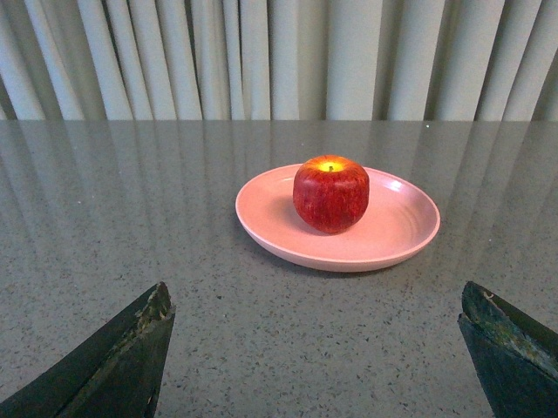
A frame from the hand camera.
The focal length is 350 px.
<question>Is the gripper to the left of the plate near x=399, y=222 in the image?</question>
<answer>Yes</answer>
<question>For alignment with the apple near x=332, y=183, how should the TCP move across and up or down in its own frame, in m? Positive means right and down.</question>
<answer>[0.04, 0.06]</answer>
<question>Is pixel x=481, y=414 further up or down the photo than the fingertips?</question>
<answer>Down</answer>
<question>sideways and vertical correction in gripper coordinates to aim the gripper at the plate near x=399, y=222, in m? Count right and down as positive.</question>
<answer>[0.11, 0.11]</answer>
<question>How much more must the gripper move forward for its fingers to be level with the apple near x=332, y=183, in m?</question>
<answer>0.19</answer>
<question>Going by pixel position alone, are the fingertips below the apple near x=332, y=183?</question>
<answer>Yes</answer>
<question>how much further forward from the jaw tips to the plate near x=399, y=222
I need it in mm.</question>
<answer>221</answer>
